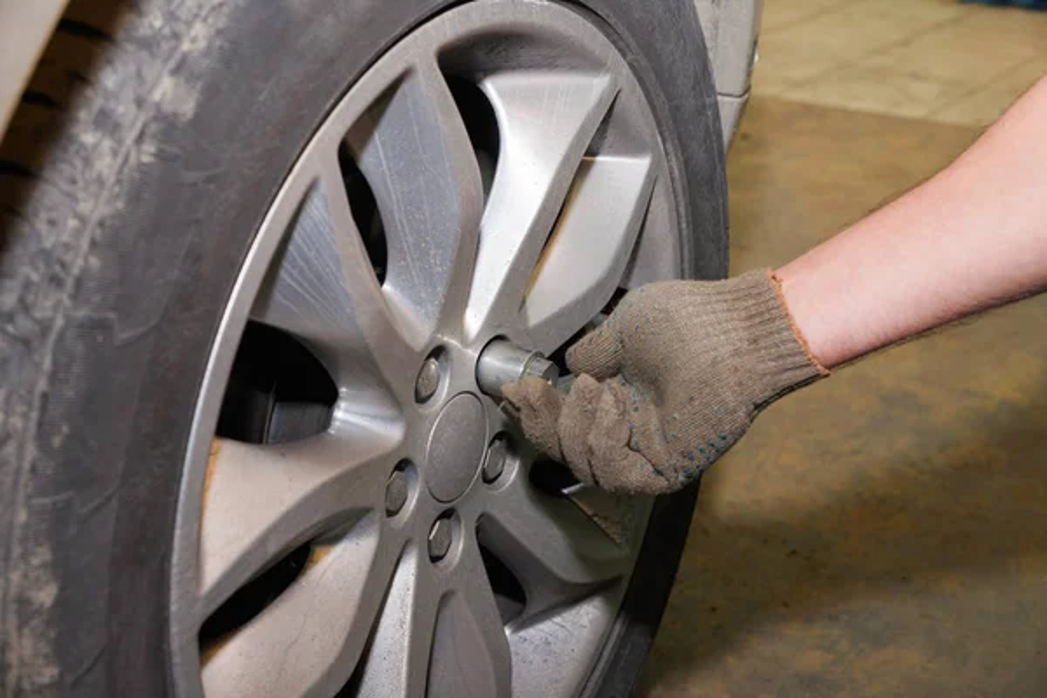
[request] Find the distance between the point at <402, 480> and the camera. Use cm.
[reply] 94.5 cm.
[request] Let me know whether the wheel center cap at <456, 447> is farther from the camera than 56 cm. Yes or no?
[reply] Yes.
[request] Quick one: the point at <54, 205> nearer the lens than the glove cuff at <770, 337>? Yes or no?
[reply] Yes.
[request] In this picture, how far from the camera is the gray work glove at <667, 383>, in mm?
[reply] 995 mm.
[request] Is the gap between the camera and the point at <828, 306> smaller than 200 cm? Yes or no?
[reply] Yes.
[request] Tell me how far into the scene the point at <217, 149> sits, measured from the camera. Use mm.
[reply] 768 mm.
